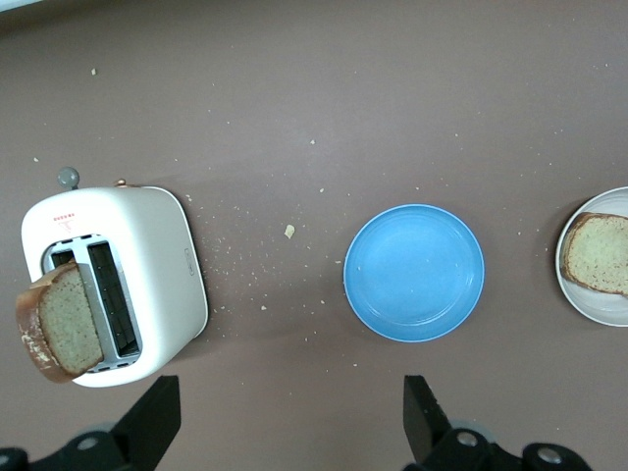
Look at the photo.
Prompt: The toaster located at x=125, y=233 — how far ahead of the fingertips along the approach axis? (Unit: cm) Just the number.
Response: 24.4

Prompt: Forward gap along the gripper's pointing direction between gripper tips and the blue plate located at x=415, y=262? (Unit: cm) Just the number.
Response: 38.8

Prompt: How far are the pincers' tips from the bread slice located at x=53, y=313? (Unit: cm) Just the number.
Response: 30.8

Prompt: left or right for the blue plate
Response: right

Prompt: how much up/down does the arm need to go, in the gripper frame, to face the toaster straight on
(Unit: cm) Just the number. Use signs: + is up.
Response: 4.8

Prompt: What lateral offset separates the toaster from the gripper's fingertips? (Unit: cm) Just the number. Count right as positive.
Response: -19.5

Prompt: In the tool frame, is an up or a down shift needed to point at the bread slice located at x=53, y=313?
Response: down

